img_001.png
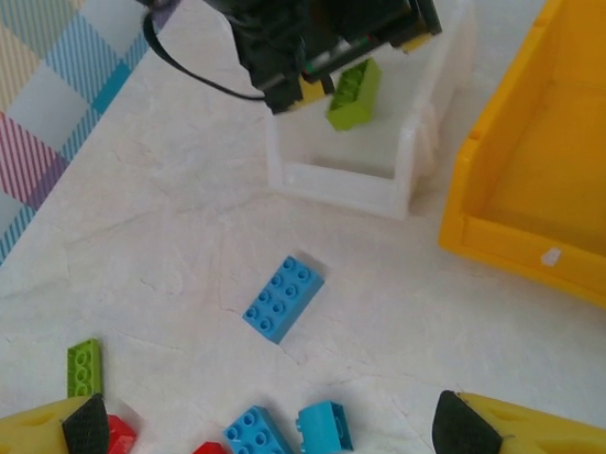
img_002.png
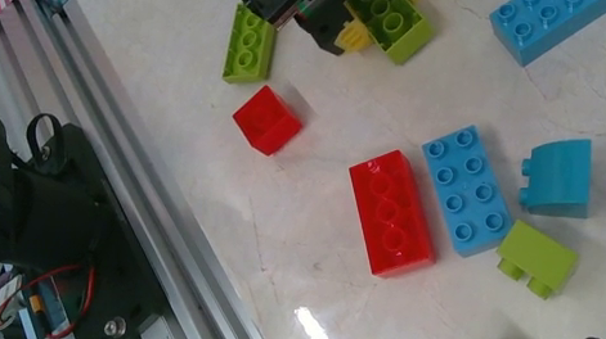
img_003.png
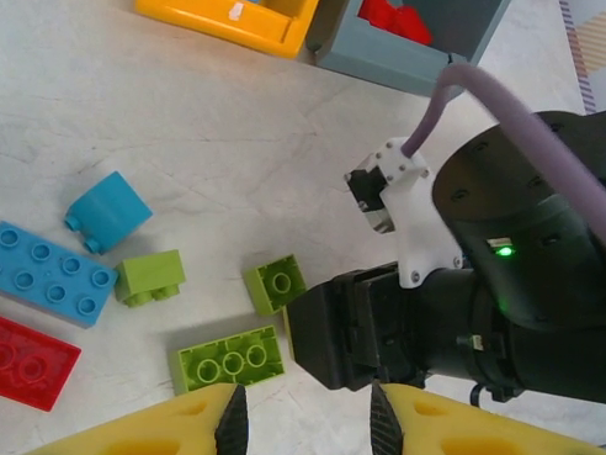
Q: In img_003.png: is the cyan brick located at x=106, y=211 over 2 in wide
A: no
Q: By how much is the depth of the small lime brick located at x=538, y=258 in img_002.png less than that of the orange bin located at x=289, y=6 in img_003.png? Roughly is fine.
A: 5 in
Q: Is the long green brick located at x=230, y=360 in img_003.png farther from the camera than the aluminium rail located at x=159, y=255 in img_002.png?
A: no
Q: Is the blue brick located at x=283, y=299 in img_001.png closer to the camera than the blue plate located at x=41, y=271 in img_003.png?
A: no
